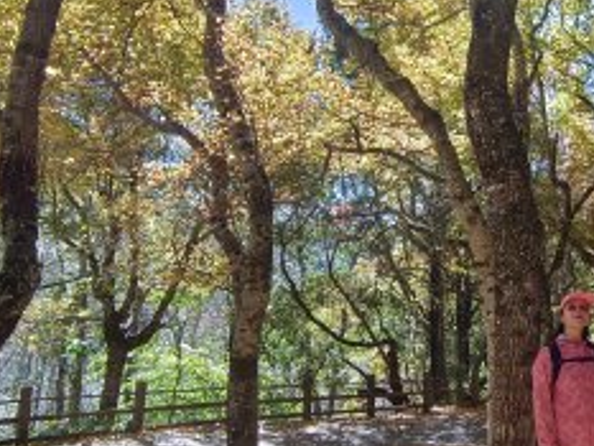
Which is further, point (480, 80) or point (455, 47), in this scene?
point (455, 47)

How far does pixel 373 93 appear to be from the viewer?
1262cm

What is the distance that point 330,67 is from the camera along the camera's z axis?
11649 millimetres

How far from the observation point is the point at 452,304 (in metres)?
24.6

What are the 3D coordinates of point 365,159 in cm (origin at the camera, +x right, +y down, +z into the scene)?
(152, -137, 1671)

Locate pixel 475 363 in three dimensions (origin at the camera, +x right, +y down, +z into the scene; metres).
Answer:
(5.56, 4.38, 23.74)

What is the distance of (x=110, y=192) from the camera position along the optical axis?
64.9 ft

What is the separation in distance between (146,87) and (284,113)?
163cm

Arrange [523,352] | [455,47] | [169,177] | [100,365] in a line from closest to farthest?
[523,352] < [169,177] < [455,47] < [100,365]

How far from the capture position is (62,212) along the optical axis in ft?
69.0

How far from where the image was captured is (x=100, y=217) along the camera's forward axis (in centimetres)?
1957

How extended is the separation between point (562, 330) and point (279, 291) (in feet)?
64.8

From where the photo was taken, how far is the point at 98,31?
10.3m

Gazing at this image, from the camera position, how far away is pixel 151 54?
1212cm

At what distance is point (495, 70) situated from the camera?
4672 millimetres

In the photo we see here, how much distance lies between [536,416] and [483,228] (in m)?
1.19

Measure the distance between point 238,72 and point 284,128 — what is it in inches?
42.5

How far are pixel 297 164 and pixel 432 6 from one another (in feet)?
13.1

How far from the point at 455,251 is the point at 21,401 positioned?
9098 mm

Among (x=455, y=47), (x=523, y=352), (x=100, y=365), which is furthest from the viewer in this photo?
(x=100, y=365)

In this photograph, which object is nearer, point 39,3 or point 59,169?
point 39,3

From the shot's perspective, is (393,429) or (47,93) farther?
(393,429)

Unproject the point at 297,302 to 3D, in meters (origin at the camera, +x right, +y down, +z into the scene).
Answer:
(0.11, 2.13, 21.70)
